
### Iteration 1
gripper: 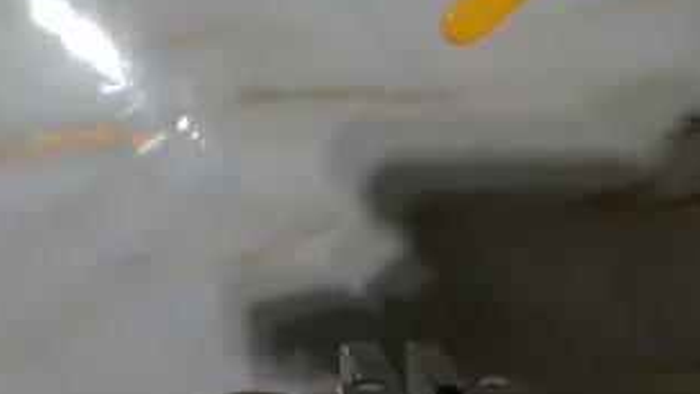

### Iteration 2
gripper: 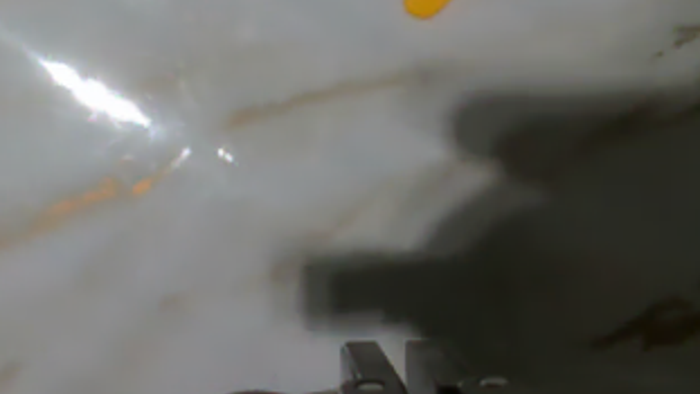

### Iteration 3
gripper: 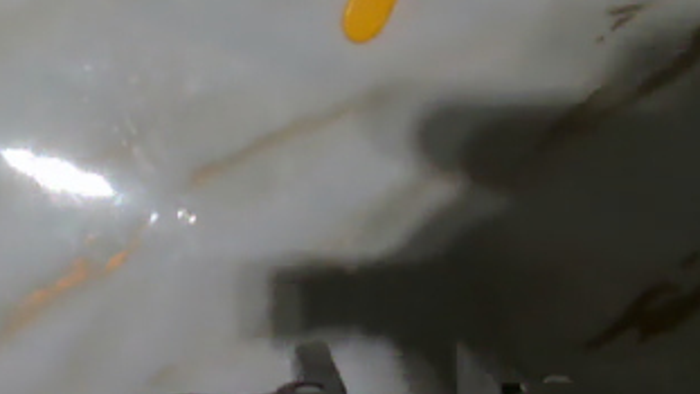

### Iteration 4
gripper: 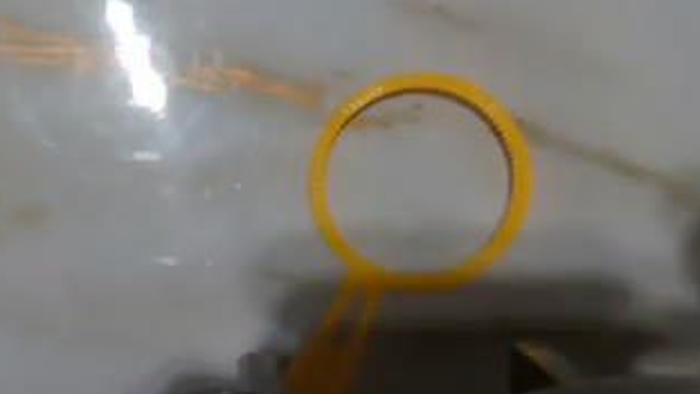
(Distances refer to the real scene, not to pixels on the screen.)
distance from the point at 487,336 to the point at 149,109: 11.2cm.
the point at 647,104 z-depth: 29.5cm.
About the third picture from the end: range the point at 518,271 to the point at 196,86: 14.4cm.
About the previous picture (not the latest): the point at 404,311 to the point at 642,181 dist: 10.5cm.
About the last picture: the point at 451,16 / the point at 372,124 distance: 3.7cm.
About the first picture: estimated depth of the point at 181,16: 38.3cm.
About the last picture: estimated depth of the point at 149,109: 27.6cm.
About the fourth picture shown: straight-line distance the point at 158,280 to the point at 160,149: 3.6cm.
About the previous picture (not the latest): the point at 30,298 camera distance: 38.1cm.
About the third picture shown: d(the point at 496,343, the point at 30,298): 17.9cm.
